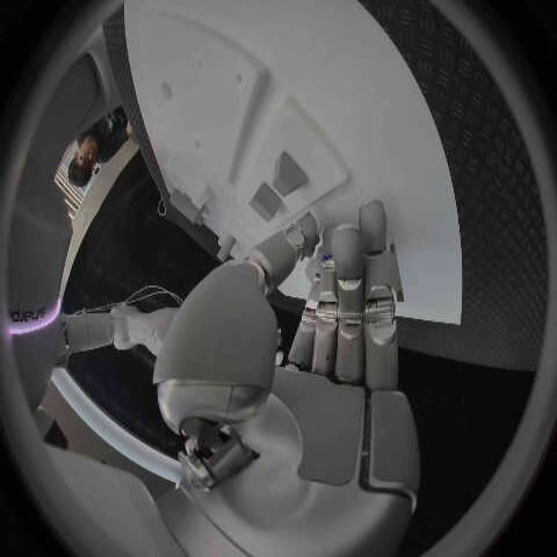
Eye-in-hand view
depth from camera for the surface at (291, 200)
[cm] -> about 12.6 centimeters
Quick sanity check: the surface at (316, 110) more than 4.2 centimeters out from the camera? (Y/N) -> Y
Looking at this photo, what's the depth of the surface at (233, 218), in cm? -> about 23.4 centimeters
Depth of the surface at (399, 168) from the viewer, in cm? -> about 6.3 centimeters
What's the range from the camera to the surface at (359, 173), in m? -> about 0.080 meters
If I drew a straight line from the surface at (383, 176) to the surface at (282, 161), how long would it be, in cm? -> about 6.0 centimeters
